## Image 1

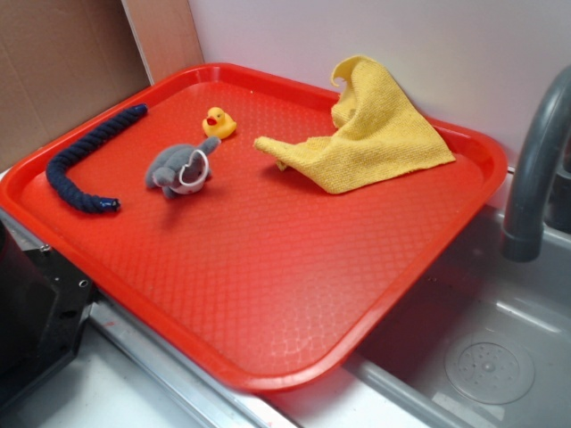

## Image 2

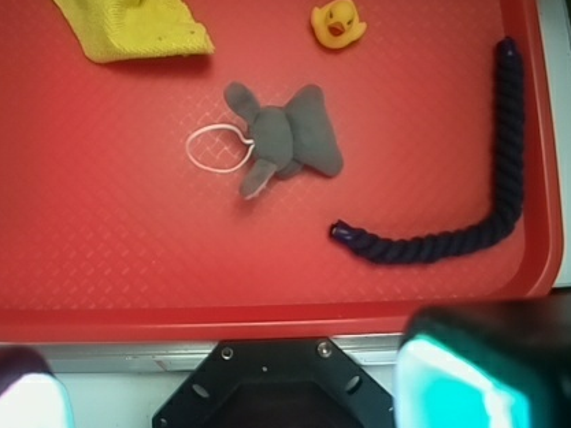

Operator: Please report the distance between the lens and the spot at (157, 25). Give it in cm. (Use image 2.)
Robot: Its depth is about 27.7 cm.
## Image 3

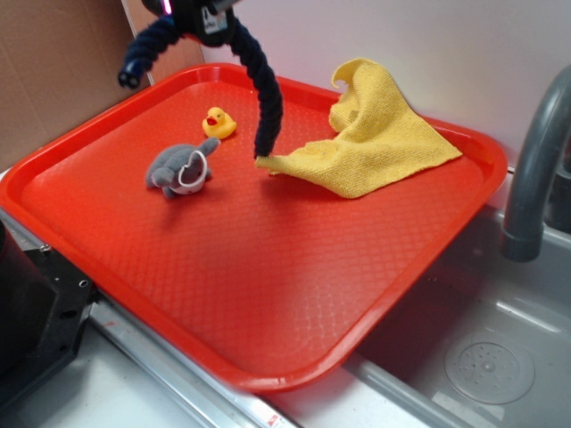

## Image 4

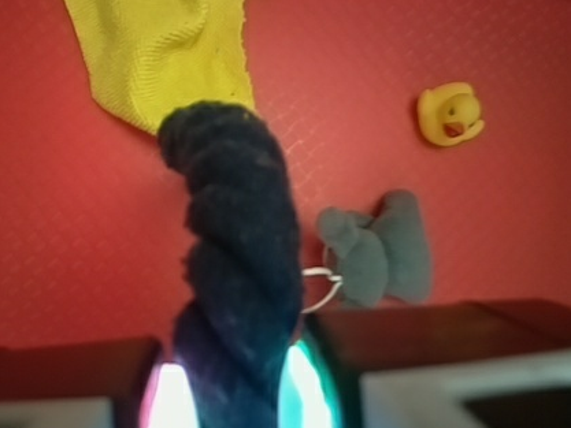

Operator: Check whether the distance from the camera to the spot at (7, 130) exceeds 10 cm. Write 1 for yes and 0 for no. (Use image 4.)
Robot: 1
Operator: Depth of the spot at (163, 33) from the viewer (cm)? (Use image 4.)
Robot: It's about 20.0 cm away.
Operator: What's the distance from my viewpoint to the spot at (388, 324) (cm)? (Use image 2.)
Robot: Approximately 27.7 cm.
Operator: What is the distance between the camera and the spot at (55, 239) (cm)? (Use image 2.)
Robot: Depth: 27.2 cm.
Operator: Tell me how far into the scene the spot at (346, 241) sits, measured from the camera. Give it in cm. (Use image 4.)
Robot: The spot at (346, 241) sits about 18.7 cm away.
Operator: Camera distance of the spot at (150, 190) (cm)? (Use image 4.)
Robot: It's roughly 21.6 cm from the lens.
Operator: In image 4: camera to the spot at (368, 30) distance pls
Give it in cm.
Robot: Its depth is about 23.5 cm.
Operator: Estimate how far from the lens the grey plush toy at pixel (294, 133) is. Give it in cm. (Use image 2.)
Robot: Maybe 26.2 cm.
